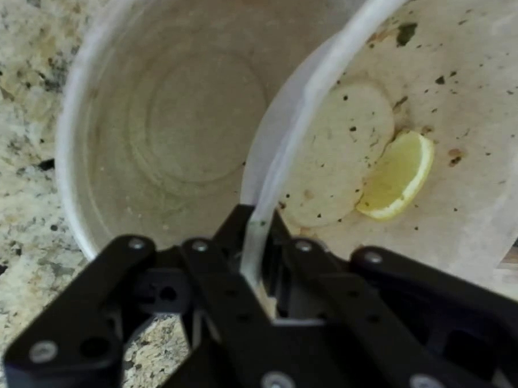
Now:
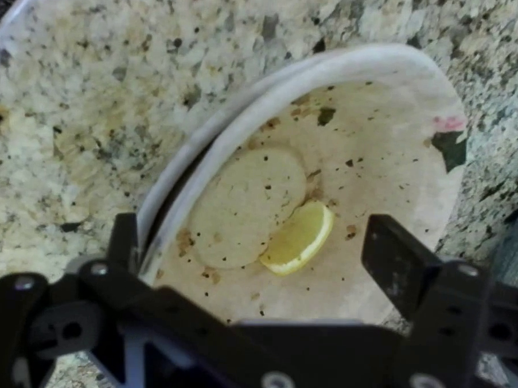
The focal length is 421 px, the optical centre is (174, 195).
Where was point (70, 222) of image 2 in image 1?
[46, 159]
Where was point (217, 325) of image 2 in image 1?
on the gripper
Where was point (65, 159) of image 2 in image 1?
[16, 99]
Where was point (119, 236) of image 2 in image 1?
on the gripper
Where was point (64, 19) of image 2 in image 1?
out of view
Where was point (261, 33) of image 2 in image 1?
out of view
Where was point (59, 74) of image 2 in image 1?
out of view
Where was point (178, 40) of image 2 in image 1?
out of view
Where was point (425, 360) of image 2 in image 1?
on the gripper
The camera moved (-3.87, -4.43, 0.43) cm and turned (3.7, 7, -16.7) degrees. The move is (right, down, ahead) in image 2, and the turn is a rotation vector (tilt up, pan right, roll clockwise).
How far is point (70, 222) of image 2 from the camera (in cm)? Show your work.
In image 1: (46, 159)
Lens distortion: small
With the camera's turn undone = (46, 159) rotated by (-3.7, -7, 16.7) degrees = (2, 141)
Parallax in y = 141 − 222 = -81 px
Pixels from centre = 141 − 195 = -54 px
Depth = (focal length × move down − pixels from centre × move ahead) / parallax = (421 × (-4.43) − (-54) × 0.43) / (-81) = (-1865.03 − (-23.22)) / (-81) = -1841.81 / (-81) = 22.7 cm
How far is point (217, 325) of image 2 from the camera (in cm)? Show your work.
In image 1: it moves with the camera, so can't triangulate
Depth by eye ≈ 8.6 cm
